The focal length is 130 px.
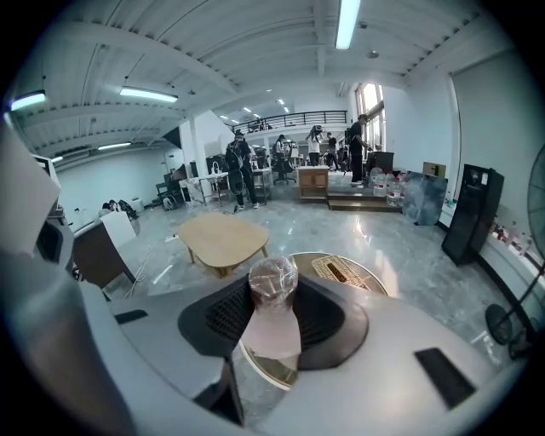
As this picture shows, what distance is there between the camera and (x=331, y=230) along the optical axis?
1.741m

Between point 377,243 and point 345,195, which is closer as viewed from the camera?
point 377,243

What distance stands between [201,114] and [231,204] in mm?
3124

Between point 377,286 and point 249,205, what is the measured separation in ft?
9.534

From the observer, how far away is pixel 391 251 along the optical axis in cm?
115.1

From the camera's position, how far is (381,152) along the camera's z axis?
2421mm

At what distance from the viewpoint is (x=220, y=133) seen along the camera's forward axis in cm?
436.9

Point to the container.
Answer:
(272, 294)

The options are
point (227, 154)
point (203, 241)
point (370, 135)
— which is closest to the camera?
point (203, 241)

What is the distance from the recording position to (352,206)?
2252 millimetres

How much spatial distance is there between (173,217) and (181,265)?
2210mm

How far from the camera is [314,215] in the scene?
2232 millimetres

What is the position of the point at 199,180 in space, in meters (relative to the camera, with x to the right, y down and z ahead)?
(-2.063, -0.921, 3.209)

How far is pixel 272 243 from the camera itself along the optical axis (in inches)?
63.42

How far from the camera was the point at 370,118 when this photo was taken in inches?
157.21

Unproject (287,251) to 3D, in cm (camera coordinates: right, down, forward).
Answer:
(14.8, 42.7, 143.4)

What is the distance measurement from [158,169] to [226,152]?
5305 mm

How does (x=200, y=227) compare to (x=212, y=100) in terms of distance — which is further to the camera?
(x=212, y=100)
